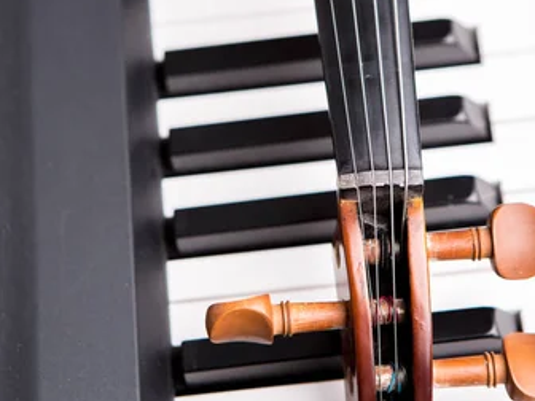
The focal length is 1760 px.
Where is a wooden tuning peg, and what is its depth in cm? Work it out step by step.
Position in the image: (269, 319)
Endpoints: (206, 323), (346, 314)
Apparent size = √((346 − 206)² + (323 − 314)²) = 140 px
True size ≈ 3.4 cm
Distance = focal length × true size / apparent size = 1760 × 3.4 / 140 = 42.7 cm
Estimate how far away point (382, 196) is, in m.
0.43
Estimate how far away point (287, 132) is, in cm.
49.2
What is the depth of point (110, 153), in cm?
48.1
